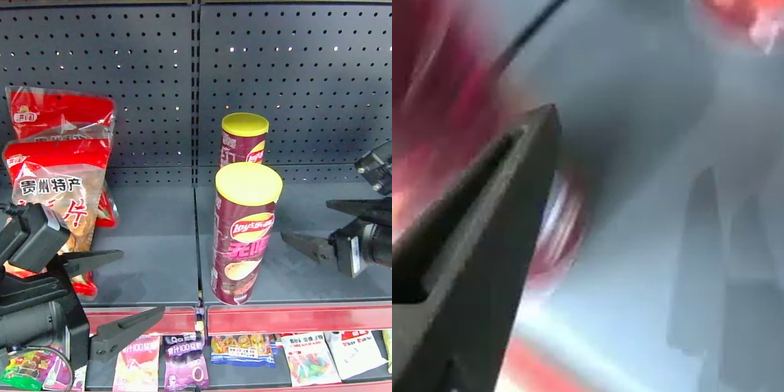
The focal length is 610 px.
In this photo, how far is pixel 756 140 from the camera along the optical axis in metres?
0.24

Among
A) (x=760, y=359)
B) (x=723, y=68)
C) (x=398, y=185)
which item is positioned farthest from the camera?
(x=723, y=68)

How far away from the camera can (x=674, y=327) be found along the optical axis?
21.9 cm

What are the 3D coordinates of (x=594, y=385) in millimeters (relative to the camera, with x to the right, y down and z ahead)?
(4, 63, 218)

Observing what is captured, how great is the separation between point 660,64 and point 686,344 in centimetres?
11.7

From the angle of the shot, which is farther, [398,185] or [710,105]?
[710,105]

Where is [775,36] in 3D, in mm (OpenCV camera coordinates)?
(79, -68, 251)

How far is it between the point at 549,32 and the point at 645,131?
6.6 cm

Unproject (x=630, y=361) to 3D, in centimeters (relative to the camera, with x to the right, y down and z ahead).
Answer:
(1.5, 5.6, 21.8)

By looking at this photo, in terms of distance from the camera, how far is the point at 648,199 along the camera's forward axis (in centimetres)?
23.9

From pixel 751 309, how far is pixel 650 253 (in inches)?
1.66

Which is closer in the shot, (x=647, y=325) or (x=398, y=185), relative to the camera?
(x=398, y=185)

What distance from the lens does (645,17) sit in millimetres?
272

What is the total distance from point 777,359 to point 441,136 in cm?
13.0

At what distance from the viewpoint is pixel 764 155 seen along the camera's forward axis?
0.23 meters

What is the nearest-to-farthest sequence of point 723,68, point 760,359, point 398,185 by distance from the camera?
point 398,185 → point 760,359 → point 723,68

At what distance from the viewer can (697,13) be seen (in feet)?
0.88

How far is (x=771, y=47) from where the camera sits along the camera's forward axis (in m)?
0.25

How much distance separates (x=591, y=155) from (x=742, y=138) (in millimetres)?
60

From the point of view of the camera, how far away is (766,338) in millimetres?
210

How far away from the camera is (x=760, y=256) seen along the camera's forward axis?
0.725 ft

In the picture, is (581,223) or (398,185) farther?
(581,223)

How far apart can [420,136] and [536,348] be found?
0.10 m
